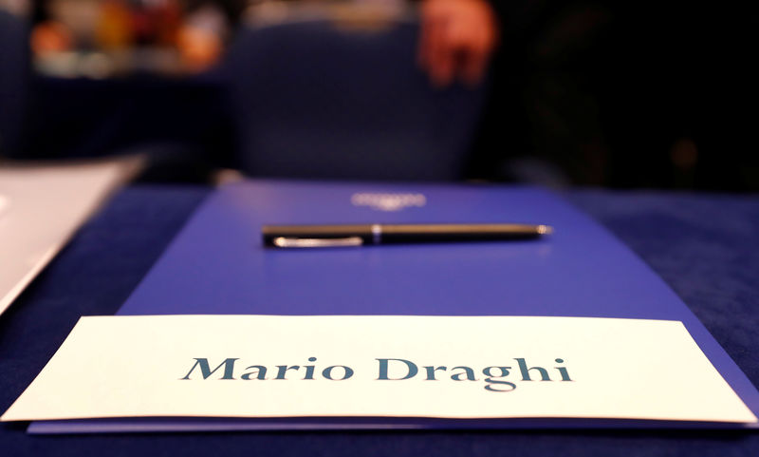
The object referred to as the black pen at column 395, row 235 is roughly 133 mm long.
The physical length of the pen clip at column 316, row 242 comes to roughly 42 mm.
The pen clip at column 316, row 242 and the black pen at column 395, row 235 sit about 37 mm from each other.
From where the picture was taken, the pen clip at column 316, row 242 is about 357 mm away.
